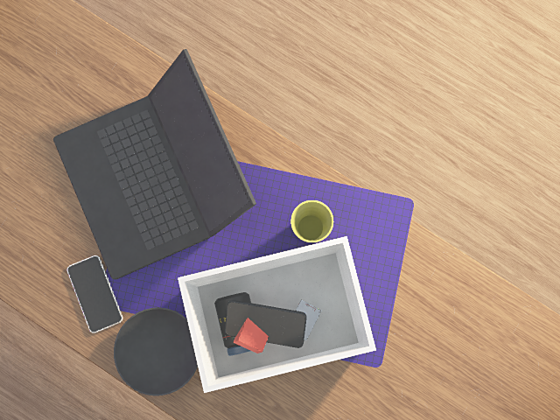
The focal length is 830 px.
In camera coordinates, the cup at (311, 220) has a depth of 5.4 ft.
From the camera, pixel (416, 41) is more distant than the bowl at (155, 352) by 2.6 ft.
The phone at (94, 294) appears at a camera distance of 5.4 ft.
The laptop at (155, 173) lies at roughly 5.5 ft from the camera.
Relative to the camera, pixel (249, 101) sits at a depth of 7.9 ft.
Between pixel (172, 215) and pixel (209, 79), the nearer to the camera turns out to be pixel (172, 215).
The actual distance between pixel (326, 342) and pixel (172, 215) is close to 1.3 ft.
